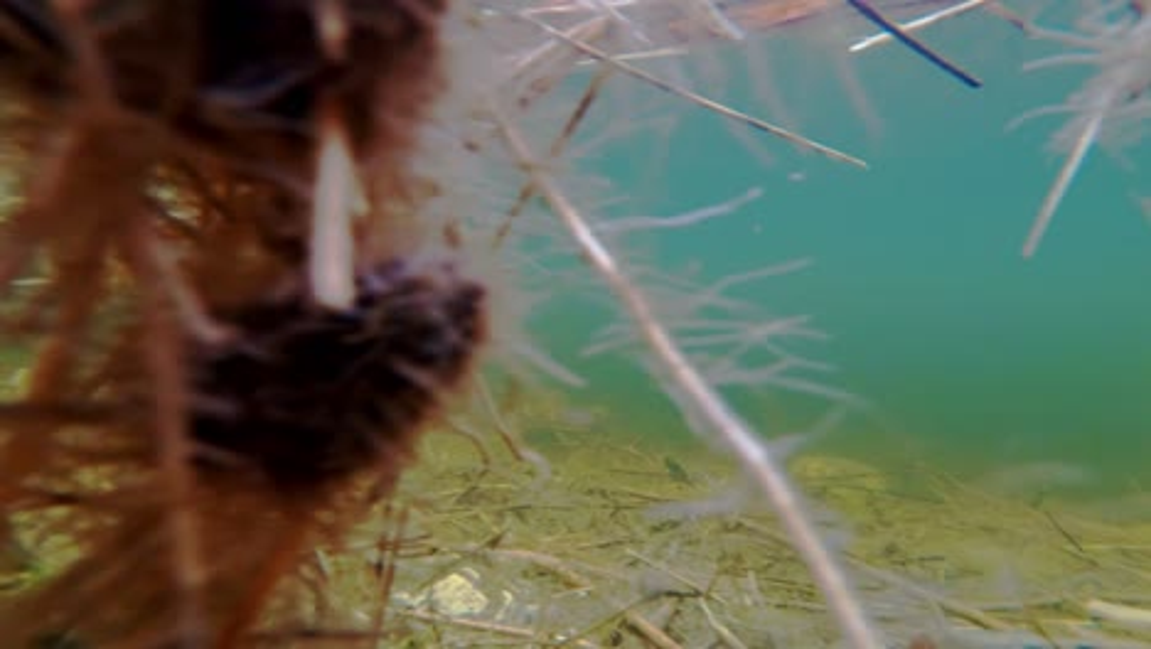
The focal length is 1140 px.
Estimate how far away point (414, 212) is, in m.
0.401
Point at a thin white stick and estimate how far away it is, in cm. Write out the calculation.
Pixel: (694, 97)
Edge pixels: (512, 15), (864, 168)
Size in the image = sqrt((864 - 512)^2 + (168 - 15)^2) = 384 px
Physical size ≈ 16.0 cm
Distance from the camera = focal length * physical size / size in the image = 1140 * 16.0 / 384 = 47.5 cm
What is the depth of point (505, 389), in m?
0.429
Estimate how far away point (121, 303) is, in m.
0.362
